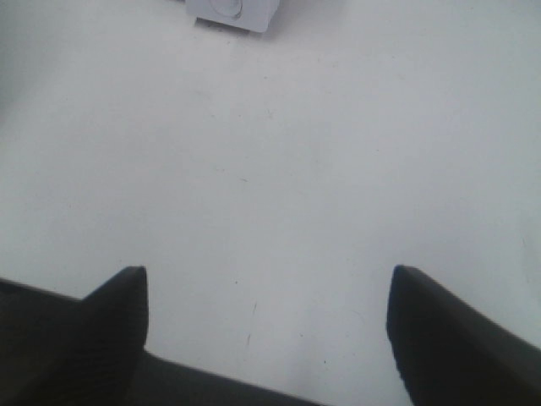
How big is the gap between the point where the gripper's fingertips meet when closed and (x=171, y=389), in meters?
0.239

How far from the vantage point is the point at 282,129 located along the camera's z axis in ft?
1.415

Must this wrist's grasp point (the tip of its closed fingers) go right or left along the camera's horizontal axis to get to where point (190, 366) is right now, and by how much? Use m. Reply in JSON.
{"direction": "left", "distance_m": 0.061}

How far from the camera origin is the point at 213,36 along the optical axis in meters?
0.486

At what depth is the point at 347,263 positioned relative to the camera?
36.8 centimetres

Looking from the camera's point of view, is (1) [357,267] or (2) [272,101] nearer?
(1) [357,267]

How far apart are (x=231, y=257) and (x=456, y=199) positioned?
0.223 meters

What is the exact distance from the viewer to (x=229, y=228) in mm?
376

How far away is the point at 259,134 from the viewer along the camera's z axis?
427 millimetres

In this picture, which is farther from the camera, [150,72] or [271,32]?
[271,32]

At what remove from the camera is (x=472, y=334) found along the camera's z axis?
83 millimetres

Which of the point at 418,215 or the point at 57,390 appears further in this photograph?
the point at 418,215

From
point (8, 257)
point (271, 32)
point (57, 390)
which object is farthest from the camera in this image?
point (271, 32)

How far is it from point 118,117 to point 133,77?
0.053 meters

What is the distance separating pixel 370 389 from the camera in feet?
1.056

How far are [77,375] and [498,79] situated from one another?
53.0 cm

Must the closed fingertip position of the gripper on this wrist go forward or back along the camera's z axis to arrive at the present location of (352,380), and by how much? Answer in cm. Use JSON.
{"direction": "forward", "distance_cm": 20.4}

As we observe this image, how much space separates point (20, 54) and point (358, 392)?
0.464 meters

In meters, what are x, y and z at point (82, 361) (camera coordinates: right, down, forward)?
(-0.035, 0.032, 0.079)

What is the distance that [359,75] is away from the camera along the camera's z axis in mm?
475

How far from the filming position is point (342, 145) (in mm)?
427

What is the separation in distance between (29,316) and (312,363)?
22.2 centimetres

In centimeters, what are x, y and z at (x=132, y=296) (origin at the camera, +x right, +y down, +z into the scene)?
(-3.4, 2.7, 10.3)

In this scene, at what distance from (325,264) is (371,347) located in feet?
0.244

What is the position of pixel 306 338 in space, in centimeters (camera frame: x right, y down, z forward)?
(2.8, 12.0, 33.6)

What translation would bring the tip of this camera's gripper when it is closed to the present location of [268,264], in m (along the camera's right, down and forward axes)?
(-0.002, 0.035, 0.242)

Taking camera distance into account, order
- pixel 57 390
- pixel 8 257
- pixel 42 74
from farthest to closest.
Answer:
pixel 42 74 → pixel 8 257 → pixel 57 390
